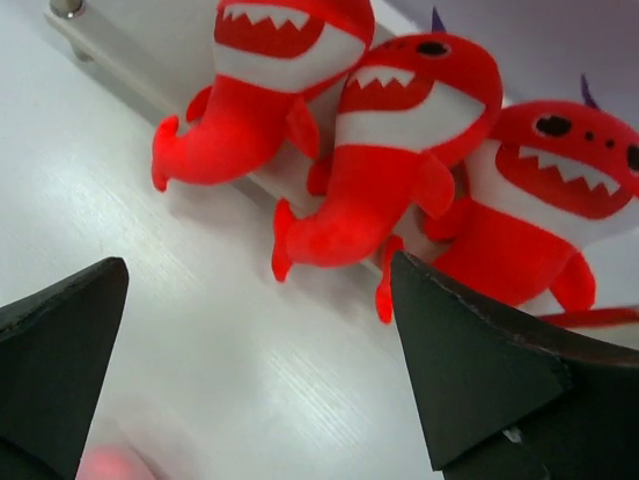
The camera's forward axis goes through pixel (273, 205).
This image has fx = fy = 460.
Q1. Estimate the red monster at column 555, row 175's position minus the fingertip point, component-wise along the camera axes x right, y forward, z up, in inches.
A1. (7.6, 6.0, 1.5)

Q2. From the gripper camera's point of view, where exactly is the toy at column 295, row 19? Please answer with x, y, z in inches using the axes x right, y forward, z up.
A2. (0.6, 11.5, 4.7)

